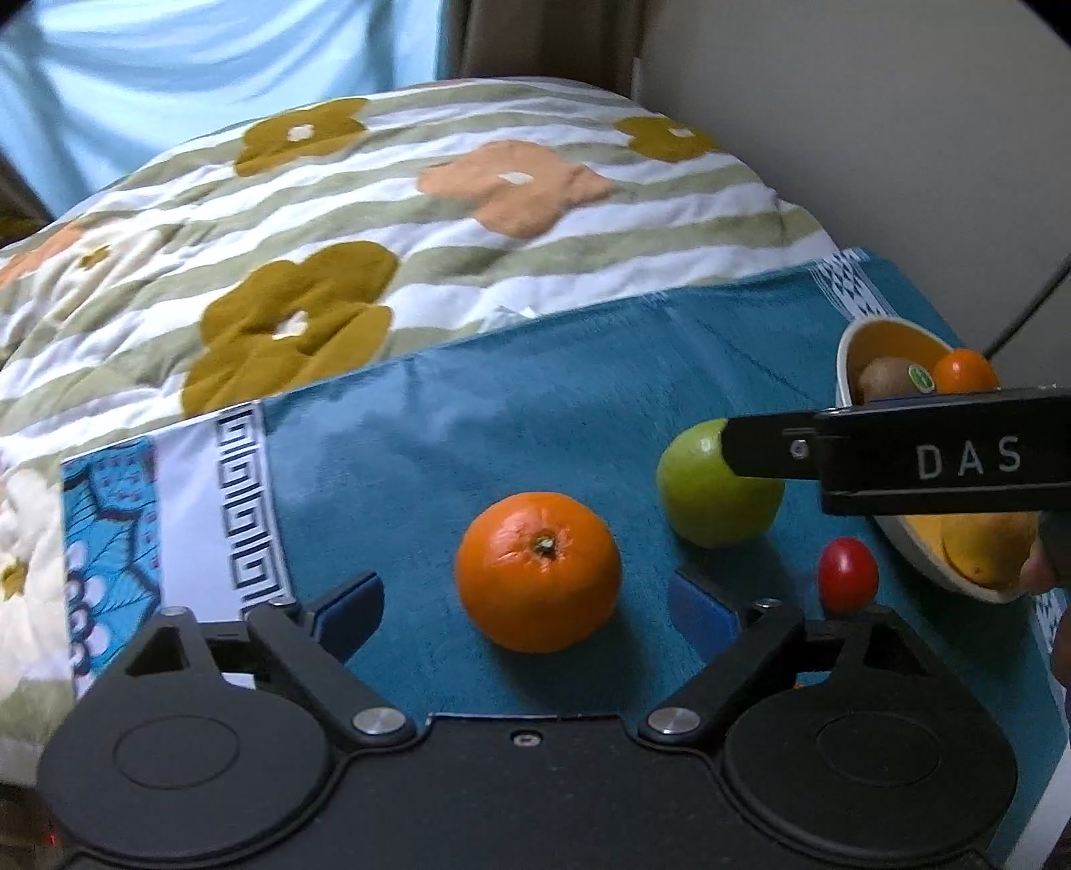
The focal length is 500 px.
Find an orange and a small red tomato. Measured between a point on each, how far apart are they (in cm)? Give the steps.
Orange: at (539, 579), depth ≈ 15.0 cm
Small red tomato: at (849, 574), depth ≈ 18.0 cm
Difference in the image plane ≈ 13.7 cm
Depth difference = 18.0 - 15.0 = 3.0 cm
Total distance = √(difference in the image plane² + depth difference²) = √(13.7² + 3.0²) = 14.0 cm
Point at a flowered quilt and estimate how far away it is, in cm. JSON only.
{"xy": [402, 221], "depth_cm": 58.9}
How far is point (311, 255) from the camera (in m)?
0.543
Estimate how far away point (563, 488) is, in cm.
21.5
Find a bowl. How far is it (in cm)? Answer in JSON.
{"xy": [851, 349], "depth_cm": 24.0}
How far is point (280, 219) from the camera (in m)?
0.593
